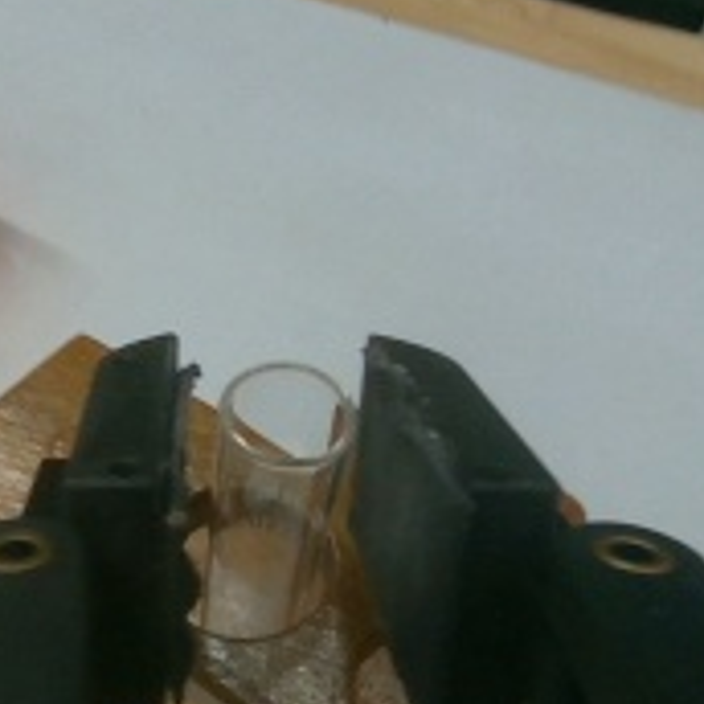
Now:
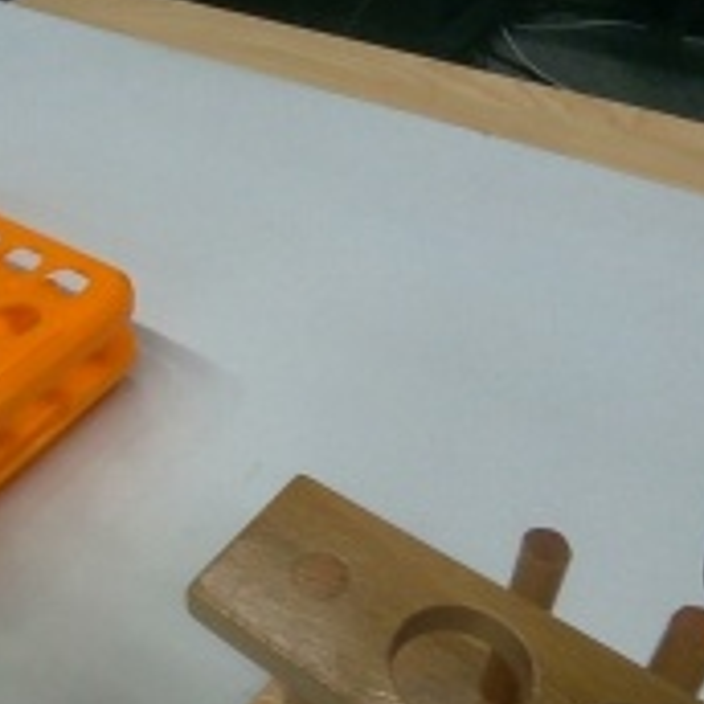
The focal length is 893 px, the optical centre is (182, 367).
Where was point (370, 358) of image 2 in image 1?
[238, 247]
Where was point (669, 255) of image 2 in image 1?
[569, 143]
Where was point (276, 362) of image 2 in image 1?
[134, 251]
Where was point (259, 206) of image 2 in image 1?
[133, 90]
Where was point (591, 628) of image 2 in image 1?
hidden
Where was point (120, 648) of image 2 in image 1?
out of view
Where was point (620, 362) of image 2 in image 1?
[509, 252]
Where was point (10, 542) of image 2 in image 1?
out of view
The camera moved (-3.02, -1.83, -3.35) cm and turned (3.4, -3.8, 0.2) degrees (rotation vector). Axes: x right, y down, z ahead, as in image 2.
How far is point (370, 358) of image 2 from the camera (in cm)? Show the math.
Same point in image 1: (238, 247)
Lens distortion: small
Corrected for the turn = (238, 247) rotated by (-3.4, 3.8, -0.2) degrees = (297, 300)
Parallax in x = 297 − 370 = -73 px
Pixels from centre = 297 − 182 = 115 px
Depth = (focal length × move right − pixels from centre × move ahead) / parallax = (893 × (-3.02) − 115 × (-3.35)) / (-73) = (-2696.86 − (-385.25)) / (-73) = -2311.61 / (-73) = 31.7 cm
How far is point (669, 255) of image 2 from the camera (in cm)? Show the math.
Same point in image 1: (569, 143)
Lens distortion: small
Corrected for the turn = (569, 143) rotated by (-3.4, 3.8, -0.2) degrees = (635, 191)
Parallax in y = 191 − 255 = -64 px
Pixels from centre = 191 − 367 = -176 px
Depth = (focal length × move down − pixels from centre × move ahead) / parallax = (893 × (-1.83) − (-176) × (-3.35)) / (-64) = (-1634.19 − 589.6) / (-64) = -2223.79 / (-64) = 34.7 cm
